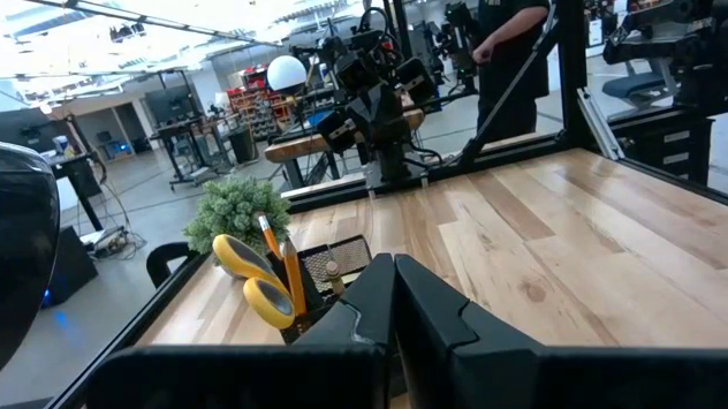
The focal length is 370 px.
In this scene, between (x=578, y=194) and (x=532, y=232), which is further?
(x=578, y=194)

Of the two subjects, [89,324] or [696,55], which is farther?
[89,324]

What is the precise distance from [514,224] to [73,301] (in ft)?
11.833

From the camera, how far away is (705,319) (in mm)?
288

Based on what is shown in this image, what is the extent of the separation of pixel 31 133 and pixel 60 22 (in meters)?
1.378

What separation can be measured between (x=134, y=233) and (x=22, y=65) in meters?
2.365

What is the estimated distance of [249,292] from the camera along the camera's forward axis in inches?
8.20

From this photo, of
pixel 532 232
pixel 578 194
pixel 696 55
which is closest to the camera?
pixel 532 232

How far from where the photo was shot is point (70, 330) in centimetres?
250.7

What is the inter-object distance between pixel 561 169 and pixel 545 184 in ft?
0.219

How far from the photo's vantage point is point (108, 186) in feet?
14.393

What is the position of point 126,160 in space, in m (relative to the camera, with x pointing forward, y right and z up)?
(4.852, -3.104, 0.572)

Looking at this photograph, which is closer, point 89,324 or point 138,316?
point 138,316

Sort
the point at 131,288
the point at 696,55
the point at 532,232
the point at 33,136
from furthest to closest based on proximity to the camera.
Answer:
the point at 33,136 → the point at 131,288 → the point at 696,55 → the point at 532,232

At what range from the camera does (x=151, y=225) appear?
3.821 meters

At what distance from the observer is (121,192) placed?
4.617 m

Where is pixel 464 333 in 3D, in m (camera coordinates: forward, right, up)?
(0.062, 0.017, -0.021)

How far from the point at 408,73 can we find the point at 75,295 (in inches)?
142.54

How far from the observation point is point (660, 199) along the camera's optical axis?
47.1 cm

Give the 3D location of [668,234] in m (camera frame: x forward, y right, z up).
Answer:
(0.401, 0.333, -0.033)

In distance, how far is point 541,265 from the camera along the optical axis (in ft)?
1.333

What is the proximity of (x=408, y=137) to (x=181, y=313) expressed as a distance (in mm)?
480

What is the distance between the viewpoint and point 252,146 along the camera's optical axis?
4.779 meters
